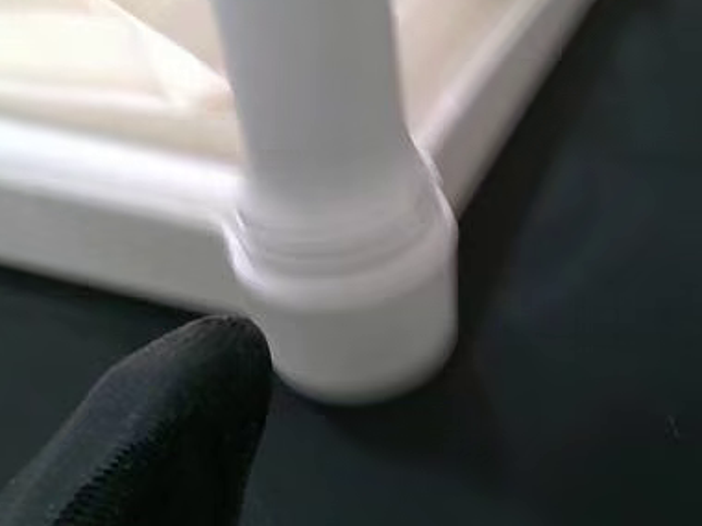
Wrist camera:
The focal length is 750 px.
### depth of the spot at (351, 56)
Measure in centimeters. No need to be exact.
I'd estimate 14 cm.

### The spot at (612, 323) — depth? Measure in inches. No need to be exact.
The spot at (612, 323) sits about 7 in away.

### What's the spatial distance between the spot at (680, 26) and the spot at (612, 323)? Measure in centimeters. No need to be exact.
About 18 cm.

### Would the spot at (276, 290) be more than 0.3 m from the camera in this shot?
No.

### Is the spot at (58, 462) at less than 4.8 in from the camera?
Yes.

